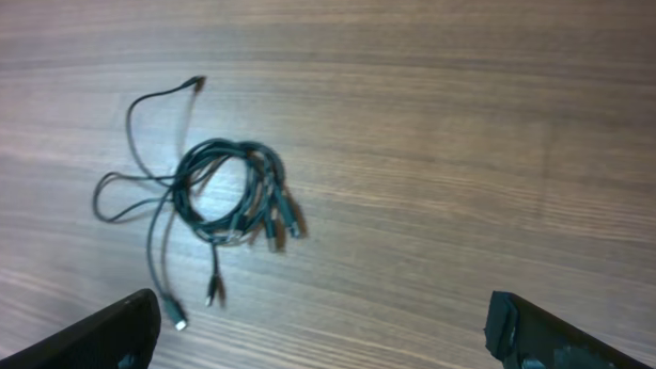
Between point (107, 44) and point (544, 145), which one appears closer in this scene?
point (544, 145)

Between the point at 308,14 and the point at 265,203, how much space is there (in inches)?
9.04

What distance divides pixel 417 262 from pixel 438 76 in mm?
186

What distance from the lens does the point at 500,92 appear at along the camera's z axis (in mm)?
326

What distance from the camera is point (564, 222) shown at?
284mm

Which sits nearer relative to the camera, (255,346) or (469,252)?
(469,252)

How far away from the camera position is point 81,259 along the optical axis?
384 mm

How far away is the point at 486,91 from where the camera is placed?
33.0 centimetres

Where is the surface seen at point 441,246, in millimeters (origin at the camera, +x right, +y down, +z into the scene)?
(99, 54, 302)

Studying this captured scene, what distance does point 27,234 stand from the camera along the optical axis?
1.351ft

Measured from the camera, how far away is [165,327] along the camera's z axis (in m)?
0.34

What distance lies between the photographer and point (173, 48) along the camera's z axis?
439 mm

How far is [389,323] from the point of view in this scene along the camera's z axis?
29.5cm

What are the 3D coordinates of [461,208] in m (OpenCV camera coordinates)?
(0.118, 0.021, 0.306)

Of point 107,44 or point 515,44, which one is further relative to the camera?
point 107,44

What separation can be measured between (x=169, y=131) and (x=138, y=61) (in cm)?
12.4

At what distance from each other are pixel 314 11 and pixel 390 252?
29.0 cm

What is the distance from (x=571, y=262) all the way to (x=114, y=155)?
48.2 centimetres

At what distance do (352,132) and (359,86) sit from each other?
0.05 meters

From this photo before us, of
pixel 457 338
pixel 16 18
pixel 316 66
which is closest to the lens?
pixel 457 338

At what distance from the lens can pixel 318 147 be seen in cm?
35.4

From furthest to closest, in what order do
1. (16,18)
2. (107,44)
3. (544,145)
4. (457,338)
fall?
(16,18), (107,44), (544,145), (457,338)

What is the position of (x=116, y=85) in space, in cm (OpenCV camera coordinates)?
(-27.3, -12.8, 44.5)
